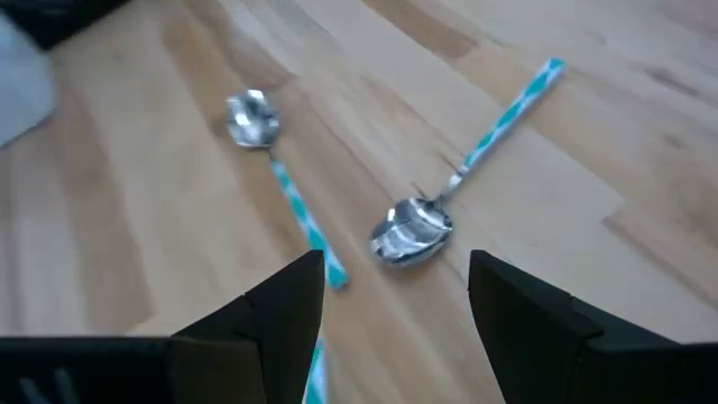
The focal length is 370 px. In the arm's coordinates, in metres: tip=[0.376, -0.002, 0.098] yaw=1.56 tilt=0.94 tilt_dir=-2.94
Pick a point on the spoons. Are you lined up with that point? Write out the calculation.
Spoons: pixel (281, 178)
Where the gripper would land if lowered straight down: (435, 330)
Error right in the picture ≈ -0.095 m
Error up in the picture ≈ 0.104 m
Picture right, in the arm's axes = (cos(yaw), sin(yaw)) = (cos(1.56), sin(1.56)) = (0.011, 1.000)
Picture up, in the arm's axes = (-sin(yaw), cos(yaw)) = (-1.000, 0.011)
Move = error right × picture right + error up × picture up = -0.095 × (0.011, 1.000) + 0.104 × (-1.000, 0.011) = (-0.105, -0.094) m
Goal = tip + move = (0.376, -0.002) + (-0.105, -0.094) = (0.271, -0.096) m
Distance to move = √((-0.105)² + (-0.094)²) = 0.141 m
Lined up (within 0.02 m)? 0.141 ≥ 0.02, so no
